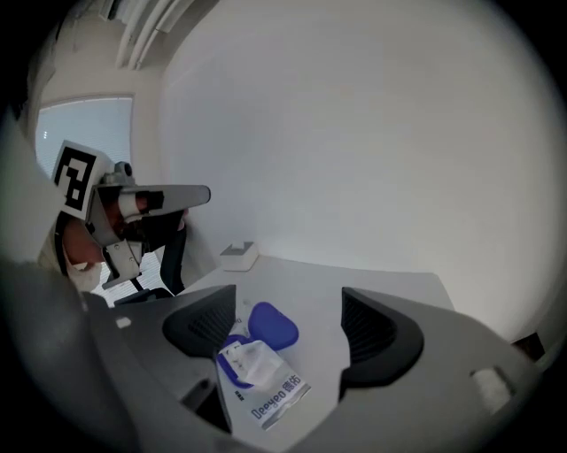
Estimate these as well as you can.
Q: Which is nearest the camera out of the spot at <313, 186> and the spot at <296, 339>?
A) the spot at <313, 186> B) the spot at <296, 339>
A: B) the spot at <296, 339>
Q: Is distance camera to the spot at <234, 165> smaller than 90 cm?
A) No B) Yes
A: B) Yes
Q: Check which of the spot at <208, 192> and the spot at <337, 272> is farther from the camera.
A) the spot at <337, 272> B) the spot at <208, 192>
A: A) the spot at <337, 272>
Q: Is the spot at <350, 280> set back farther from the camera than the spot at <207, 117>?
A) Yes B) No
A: B) No
